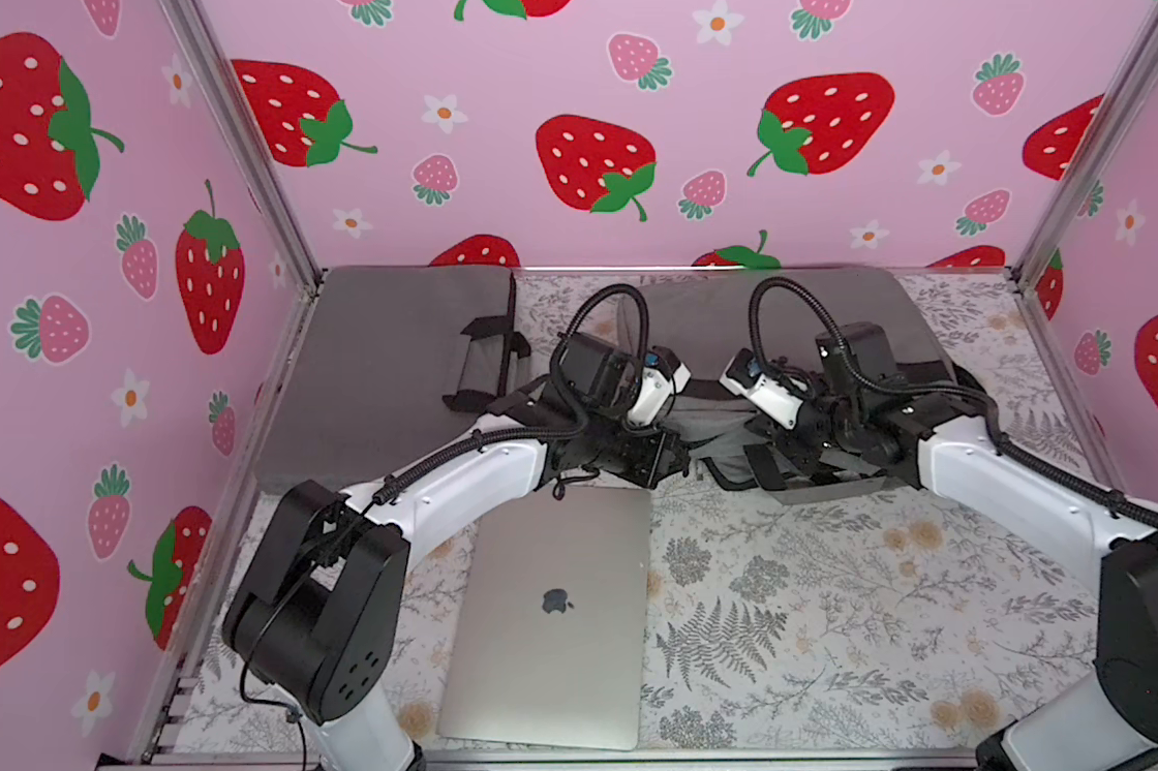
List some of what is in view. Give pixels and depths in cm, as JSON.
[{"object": "silver laptop", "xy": [547, 648], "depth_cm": 86.8}, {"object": "grey zippered laptop sleeve", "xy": [384, 357], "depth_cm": 109.7}]
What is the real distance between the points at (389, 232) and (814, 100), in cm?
68.2
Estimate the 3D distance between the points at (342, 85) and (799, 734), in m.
0.98
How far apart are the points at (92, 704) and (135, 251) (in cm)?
47.9
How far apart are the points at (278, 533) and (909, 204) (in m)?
1.02
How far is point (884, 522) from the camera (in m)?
0.96
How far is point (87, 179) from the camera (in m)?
0.78
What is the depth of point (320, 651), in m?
0.47
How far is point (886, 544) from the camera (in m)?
0.95
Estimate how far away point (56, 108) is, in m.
0.73
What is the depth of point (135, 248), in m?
0.84
